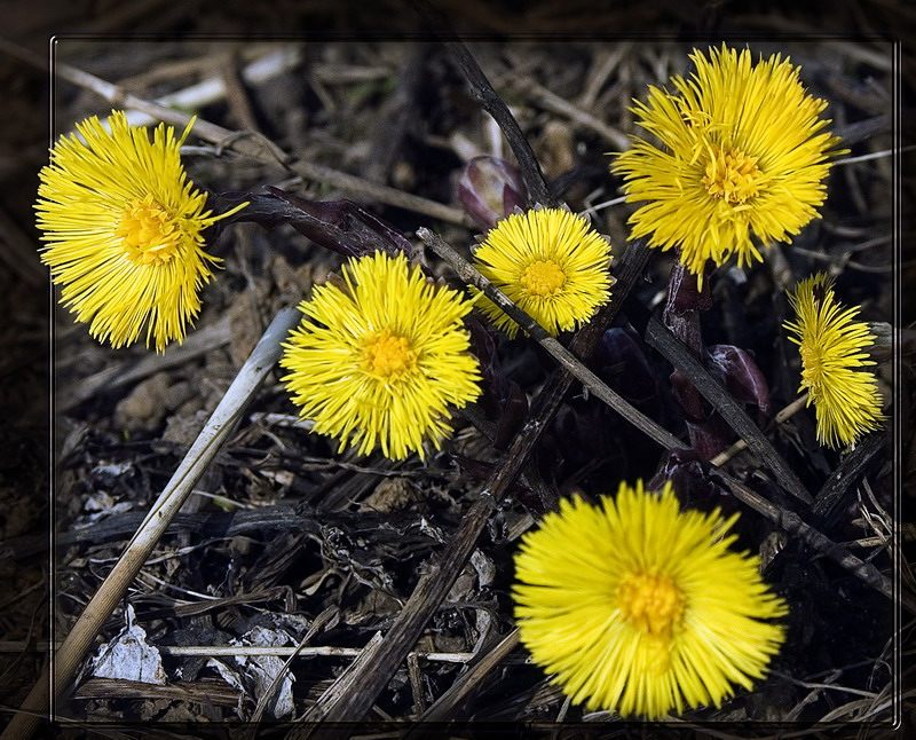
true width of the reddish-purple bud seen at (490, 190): 1.0 cm
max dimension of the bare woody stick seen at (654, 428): 7.6 cm
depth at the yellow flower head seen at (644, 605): 15.4 cm
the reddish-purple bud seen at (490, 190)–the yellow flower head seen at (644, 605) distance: 7.4 cm
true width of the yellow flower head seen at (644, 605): 3.0 cm
